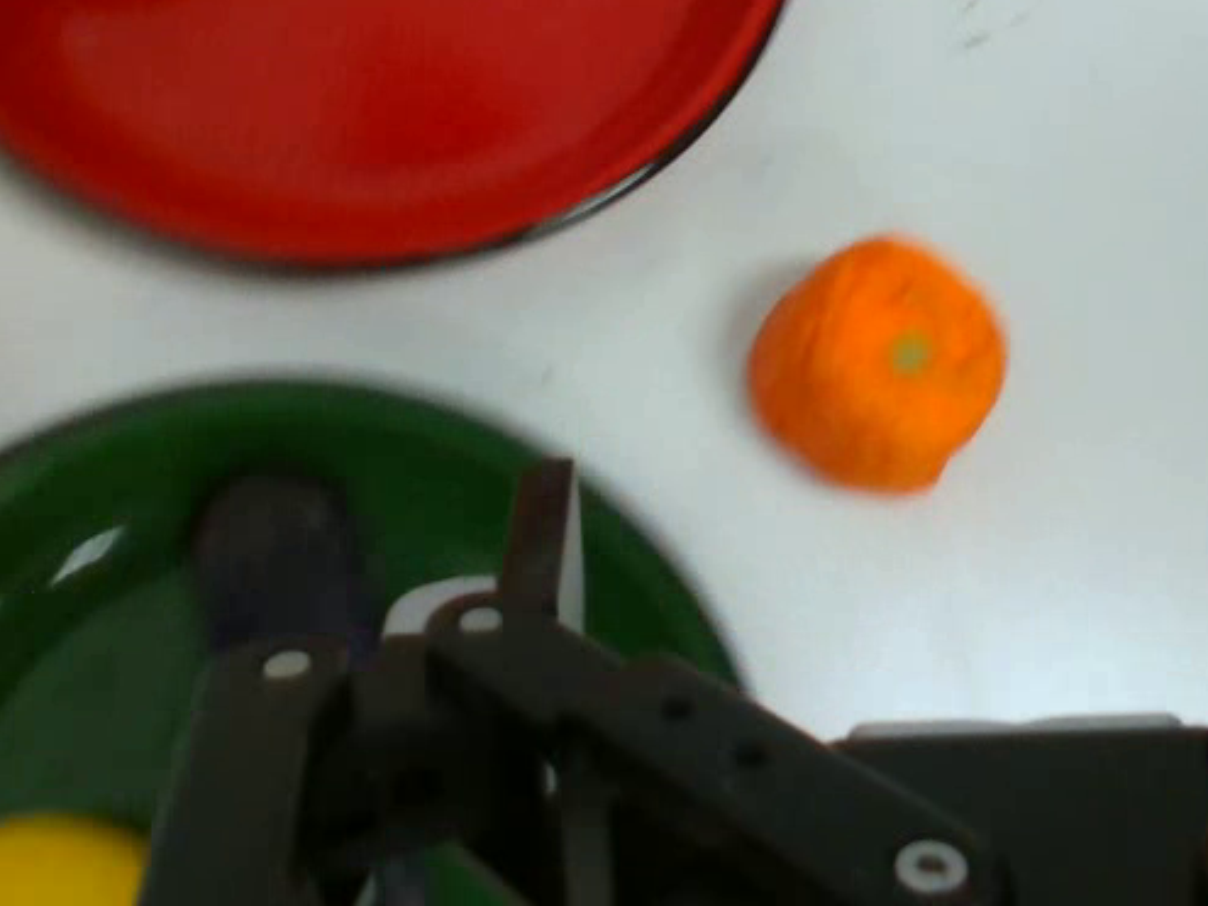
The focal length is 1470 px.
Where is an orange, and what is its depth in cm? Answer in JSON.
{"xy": [879, 362], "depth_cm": 33.6}
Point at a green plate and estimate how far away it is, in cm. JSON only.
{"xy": [37, 623], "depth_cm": 34.0}
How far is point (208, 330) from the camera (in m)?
0.367
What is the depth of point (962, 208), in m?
0.400
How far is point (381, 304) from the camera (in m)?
0.374
